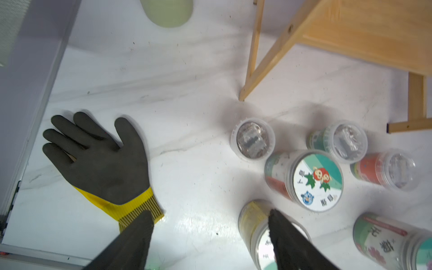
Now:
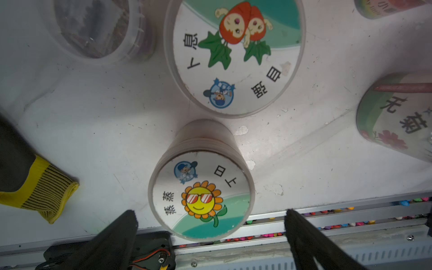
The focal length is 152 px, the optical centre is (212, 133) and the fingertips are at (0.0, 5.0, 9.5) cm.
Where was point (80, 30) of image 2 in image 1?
[244, 144]
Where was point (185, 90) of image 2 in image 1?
[294, 191]
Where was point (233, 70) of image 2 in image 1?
[315, 190]
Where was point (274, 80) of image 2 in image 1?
[330, 200]
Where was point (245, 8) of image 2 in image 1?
[323, 170]
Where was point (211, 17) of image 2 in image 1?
[311, 168]
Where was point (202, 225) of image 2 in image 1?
out of view
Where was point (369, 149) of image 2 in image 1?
[361, 260]
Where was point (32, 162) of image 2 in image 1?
[146, 189]
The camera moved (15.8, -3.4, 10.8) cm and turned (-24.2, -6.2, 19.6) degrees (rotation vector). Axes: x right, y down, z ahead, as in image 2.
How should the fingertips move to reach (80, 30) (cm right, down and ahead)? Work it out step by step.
Match in image 1: (244, 144)
Lens distortion: small
Without the rotation = (244, 144) rotated by (24.2, 6.2, -19.6) degrees = (255, 62)
Parallax in x = 255 - 80 = 175 px
Pixels from centre = 255 - 212 = 43 px
Depth = (focal length * move right - pixels from centre * move ahead) / parallax = (152 * 15.8 - 43 * 10.8) / 175 = (2401.6 - 464.4) / 175 = 1937.2 / 175 = 11.1 cm
Right of the camera: about -9.7 cm
Down from the camera: about -7.0 cm
From the fingertips = (right, down, depth) - fingertips = (-9.7, -7.0, 11.1) - (0.0, 5.0, 9.5) = (-9.7, -12.0, 1.6) cm
Between the fingers? no
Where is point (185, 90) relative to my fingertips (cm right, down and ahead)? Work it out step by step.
Match in image 1: (294, 191)
Lens distortion: small
Without the rotation = (294, 191) rotated by (24.2, 6.2, -19.6) degrees = (318, 93)
Parallax in x = 318 - 185 = 133 px
Pixels from centre = 318 - 212 = 106 px
Depth = (focal length * move right - pixels from centre * move ahead) / parallax = (152 * 15.8 - 106 * 10.8) / 133 = (2401.6 - 1144.8) / 133 = 1256.8 / 133 = 9.4 cm
Right of the camera: about -1.7 cm
Down from the camera: about -2.5 cm
From the fingertips = (right, down, depth) - fingertips = (-1.7, -2.5, 9.4) - (0.0, 5.0, 9.5) = (-1.7, -7.5, -0.1) cm
Between the fingers? no
